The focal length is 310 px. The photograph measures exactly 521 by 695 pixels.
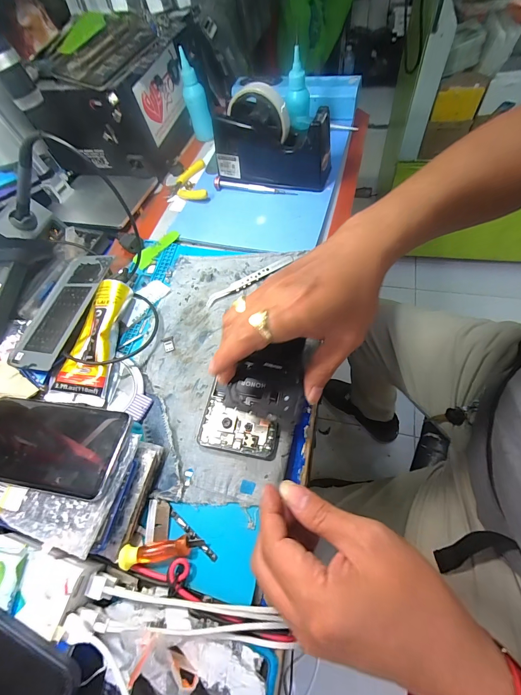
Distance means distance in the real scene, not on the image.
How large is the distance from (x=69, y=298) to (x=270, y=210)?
0.282m

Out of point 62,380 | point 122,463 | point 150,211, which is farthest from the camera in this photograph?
point 150,211

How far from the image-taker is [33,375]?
0.337 meters

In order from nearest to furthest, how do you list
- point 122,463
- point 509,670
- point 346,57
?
point 509,670 < point 122,463 < point 346,57

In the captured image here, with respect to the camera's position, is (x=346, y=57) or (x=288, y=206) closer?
(x=288, y=206)

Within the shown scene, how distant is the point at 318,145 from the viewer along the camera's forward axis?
1.263ft

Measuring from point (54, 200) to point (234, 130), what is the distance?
0.316 meters

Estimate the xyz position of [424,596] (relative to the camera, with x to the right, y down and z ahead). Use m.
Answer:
(0.090, 0.136, 0.171)

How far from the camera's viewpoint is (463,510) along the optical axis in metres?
0.417

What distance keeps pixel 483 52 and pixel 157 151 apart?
3.099 feet

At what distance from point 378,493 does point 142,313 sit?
17.79 inches

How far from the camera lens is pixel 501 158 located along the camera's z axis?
0.840 ft

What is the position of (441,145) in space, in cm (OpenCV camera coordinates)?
(60.3, -67.5, 100.1)

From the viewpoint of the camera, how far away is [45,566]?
0.241 m

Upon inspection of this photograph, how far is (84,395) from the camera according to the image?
0.313 m

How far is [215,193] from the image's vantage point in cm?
45.5

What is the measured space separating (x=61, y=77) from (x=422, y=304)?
1.315 meters

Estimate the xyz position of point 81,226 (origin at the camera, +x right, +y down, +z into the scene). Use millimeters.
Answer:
(-264, -179, 446)

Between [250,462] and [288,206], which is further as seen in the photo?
[288,206]

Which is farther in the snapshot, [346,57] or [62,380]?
[346,57]

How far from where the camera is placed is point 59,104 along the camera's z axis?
1.350 feet

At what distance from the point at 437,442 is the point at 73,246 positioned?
68.7 cm

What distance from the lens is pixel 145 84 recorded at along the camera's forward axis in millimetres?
411
